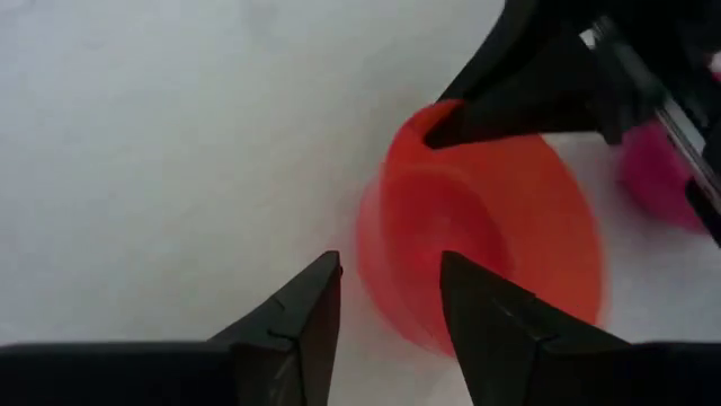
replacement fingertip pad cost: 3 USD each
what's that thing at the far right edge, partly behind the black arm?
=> It's a blurry magenta object with a rounded shape, partly hidden by the arm.
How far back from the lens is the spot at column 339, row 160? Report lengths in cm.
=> 20.2 centimeters
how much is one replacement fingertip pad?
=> 3 USD
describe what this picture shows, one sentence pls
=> A blurry wrist-camera view of an orange-red bowl on a pale surface, with black gripper fingers at the bottom, another black gripper at its rim and a magenta object at the right.
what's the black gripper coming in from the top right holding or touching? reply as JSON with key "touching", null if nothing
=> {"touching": "rim of an orange-red bowl"}
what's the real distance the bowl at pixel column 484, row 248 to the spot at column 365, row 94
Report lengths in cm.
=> 11.5 centimeters
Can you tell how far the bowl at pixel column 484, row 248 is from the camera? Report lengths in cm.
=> 17.9 centimeters
